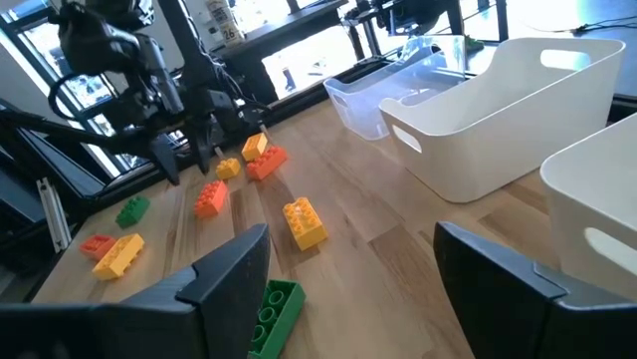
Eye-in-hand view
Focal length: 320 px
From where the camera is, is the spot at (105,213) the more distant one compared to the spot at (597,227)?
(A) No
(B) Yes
(B) Yes
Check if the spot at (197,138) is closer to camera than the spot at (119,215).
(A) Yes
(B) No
(A) Yes
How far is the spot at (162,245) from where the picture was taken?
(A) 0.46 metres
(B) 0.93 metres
(A) 0.46 metres
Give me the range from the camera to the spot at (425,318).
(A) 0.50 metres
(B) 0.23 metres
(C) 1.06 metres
(B) 0.23 metres
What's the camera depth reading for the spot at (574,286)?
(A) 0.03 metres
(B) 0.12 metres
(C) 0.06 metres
(C) 0.06 metres
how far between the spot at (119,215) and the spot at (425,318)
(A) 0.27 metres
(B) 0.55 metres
(B) 0.55 metres
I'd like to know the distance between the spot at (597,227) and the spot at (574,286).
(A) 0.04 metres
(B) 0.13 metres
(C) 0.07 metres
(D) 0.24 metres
(B) 0.13 metres
